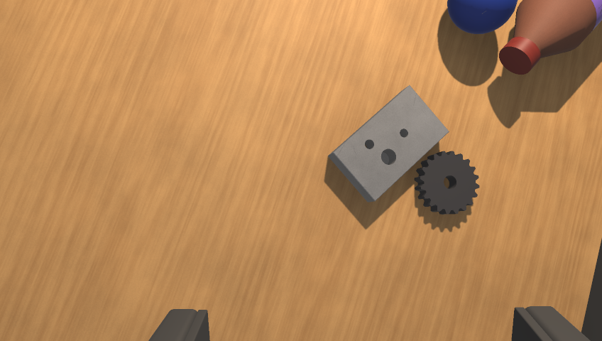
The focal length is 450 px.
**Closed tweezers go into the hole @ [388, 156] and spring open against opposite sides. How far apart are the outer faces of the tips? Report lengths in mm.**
13

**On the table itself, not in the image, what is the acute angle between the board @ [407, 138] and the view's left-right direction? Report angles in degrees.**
42

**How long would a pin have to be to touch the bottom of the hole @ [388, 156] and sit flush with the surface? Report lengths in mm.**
16

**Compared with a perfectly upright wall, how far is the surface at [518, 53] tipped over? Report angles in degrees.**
1

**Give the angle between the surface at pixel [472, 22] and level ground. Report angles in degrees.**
78

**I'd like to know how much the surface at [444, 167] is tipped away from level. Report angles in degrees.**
0

